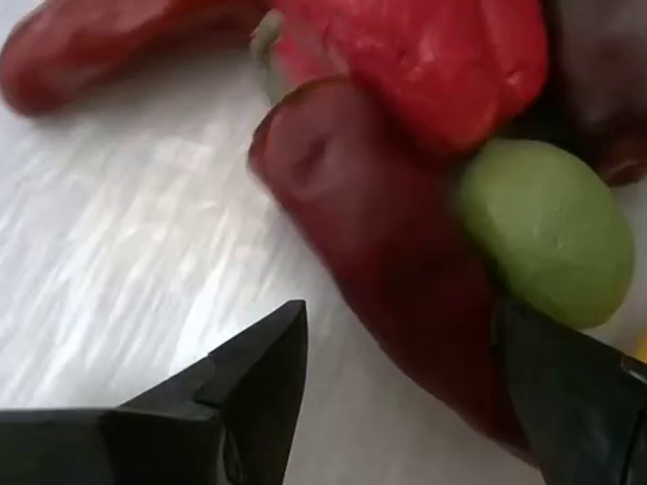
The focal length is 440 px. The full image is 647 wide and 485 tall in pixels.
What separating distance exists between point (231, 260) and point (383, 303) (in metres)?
0.054

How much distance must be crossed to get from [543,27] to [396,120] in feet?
0.160

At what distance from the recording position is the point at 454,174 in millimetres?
119

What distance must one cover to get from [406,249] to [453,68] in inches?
1.87

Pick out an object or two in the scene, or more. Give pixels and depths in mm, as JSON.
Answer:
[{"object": "green lime", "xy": [546, 231], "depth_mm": 106}]

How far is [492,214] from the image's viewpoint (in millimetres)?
110

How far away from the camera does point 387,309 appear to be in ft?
0.332

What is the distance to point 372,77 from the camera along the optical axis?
11.1cm

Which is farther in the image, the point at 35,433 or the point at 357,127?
the point at 357,127

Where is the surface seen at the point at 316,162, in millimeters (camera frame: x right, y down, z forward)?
(-2, -19, 105)

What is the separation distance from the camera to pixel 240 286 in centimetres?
13.3

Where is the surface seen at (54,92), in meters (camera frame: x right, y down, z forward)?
(-0.080, -0.045, 0.137)

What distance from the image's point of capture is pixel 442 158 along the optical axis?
0.383 ft

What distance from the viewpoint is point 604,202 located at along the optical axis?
0.360 feet

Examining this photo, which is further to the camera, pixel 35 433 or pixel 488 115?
pixel 488 115

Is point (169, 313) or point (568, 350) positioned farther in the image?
point (169, 313)

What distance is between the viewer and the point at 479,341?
104 millimetres

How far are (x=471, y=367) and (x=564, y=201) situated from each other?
0.049 metres
